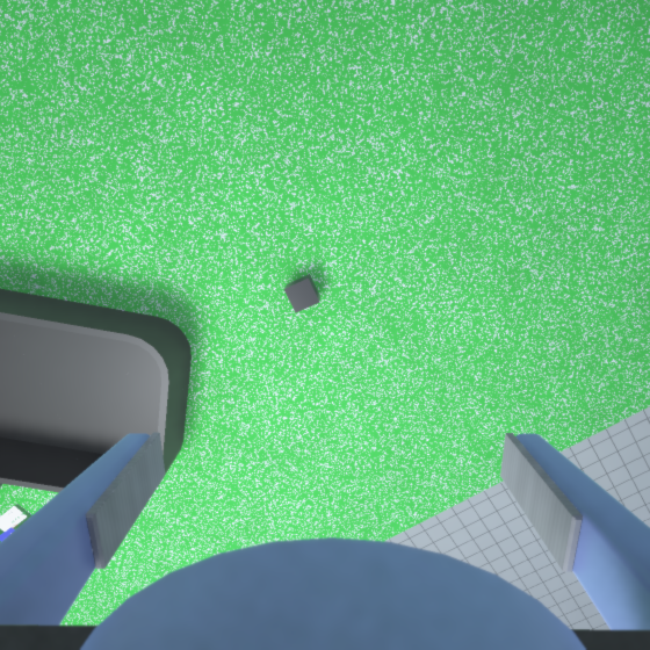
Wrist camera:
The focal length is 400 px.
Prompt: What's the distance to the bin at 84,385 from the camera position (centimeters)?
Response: 44.0 centimetres

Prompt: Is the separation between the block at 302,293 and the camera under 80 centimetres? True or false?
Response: True

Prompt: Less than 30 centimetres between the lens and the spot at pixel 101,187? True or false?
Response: False

